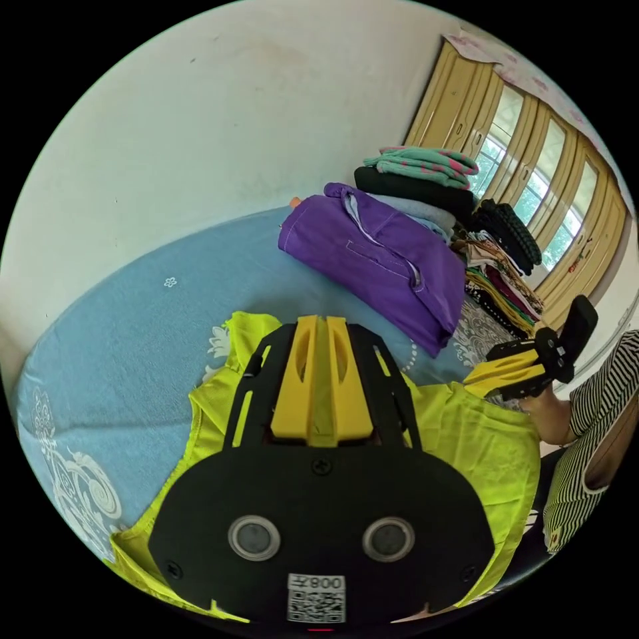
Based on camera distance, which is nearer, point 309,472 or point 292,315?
point 309,472

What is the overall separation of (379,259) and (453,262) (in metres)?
0.213

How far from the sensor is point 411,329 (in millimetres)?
299

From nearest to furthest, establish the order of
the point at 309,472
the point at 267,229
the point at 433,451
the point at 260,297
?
1. the point at 309,472
2. the point at 433,451
3. the point at 260,297
4. the point at 267,229

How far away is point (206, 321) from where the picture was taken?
9.11 inches

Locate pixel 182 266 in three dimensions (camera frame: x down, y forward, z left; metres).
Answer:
(-0.106, 0.272, 0.249)

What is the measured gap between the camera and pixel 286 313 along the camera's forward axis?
0.905 ft

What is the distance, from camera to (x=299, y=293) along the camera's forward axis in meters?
0.306

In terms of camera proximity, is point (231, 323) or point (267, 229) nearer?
point (231, 323)

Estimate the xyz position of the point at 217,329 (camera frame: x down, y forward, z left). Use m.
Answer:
(0.005, 0.231, 0.141)

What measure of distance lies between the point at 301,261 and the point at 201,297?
19.2cm

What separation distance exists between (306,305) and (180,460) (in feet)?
0.885

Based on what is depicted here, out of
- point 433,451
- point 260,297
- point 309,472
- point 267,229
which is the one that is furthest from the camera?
point 267,229

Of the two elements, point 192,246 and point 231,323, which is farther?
point 192,246

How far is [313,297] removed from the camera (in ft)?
1.018

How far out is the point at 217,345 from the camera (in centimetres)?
21.9

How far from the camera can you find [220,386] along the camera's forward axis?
18.0cm

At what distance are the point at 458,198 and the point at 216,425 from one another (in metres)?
0.691

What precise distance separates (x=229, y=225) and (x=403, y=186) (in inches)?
18.99

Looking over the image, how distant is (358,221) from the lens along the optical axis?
363 millimetres

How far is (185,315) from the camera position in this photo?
0.741 feet

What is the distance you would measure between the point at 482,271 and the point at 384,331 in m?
0.479

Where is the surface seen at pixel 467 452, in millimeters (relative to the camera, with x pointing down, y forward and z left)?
(200, 199, -231)
